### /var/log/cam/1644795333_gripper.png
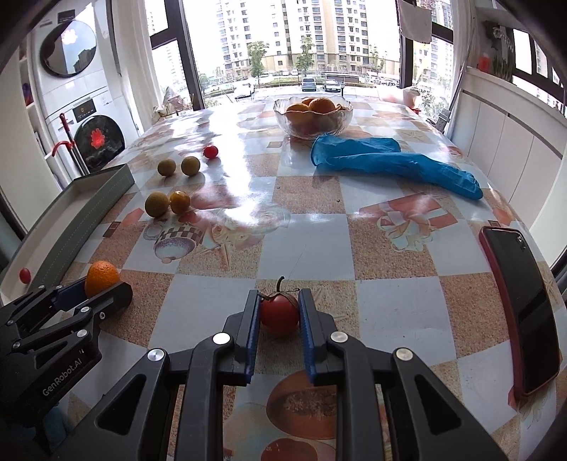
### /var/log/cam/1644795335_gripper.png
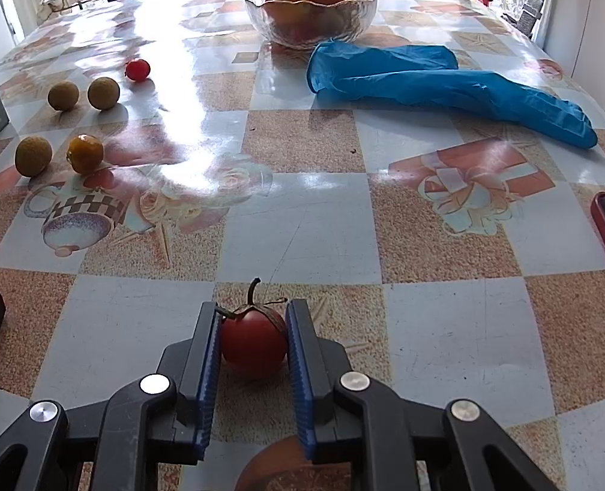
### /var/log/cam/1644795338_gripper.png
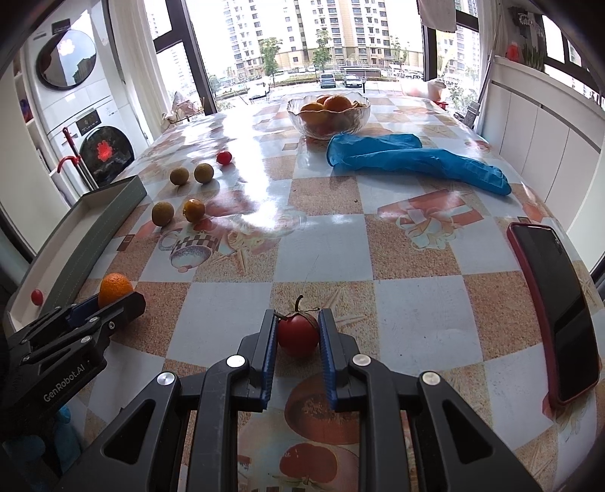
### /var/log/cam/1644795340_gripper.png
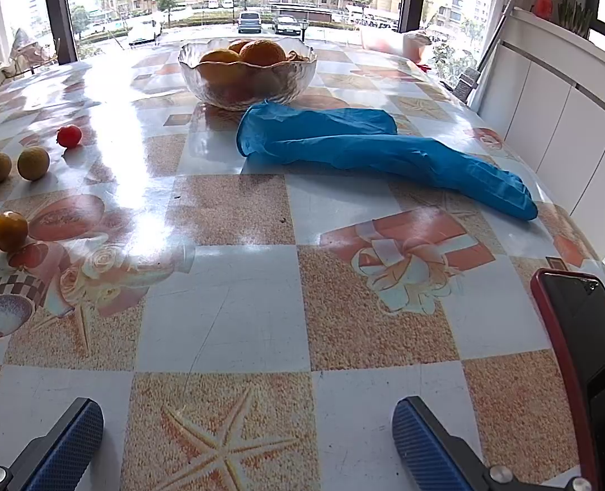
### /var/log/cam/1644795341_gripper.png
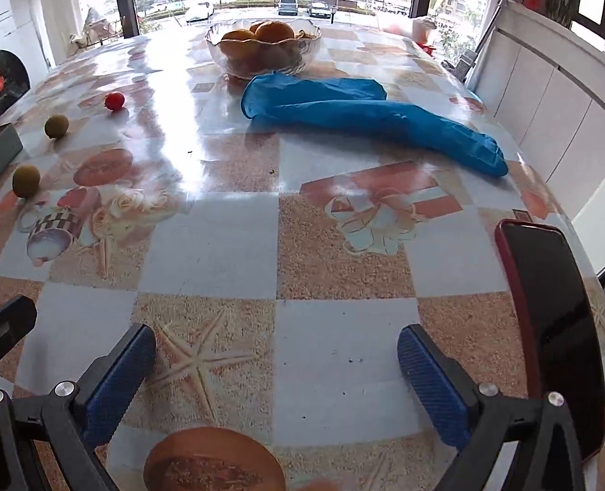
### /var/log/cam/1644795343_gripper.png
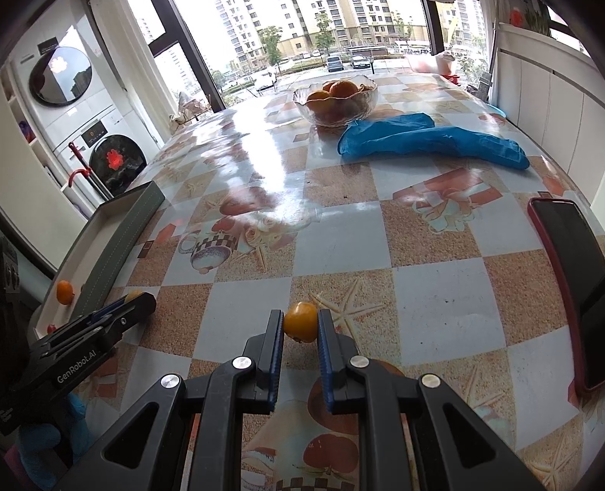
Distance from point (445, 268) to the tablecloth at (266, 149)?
About 27.1 cm.
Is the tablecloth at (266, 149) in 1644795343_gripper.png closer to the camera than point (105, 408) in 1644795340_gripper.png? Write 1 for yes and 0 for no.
0
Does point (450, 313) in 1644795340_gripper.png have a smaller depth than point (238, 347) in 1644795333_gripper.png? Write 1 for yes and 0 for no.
0
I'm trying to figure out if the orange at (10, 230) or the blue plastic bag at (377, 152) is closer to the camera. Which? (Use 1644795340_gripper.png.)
The orange.
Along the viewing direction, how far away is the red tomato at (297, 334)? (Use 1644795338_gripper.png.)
About 10.5 cm.
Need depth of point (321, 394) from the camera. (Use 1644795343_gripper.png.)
About 10.6 cm.
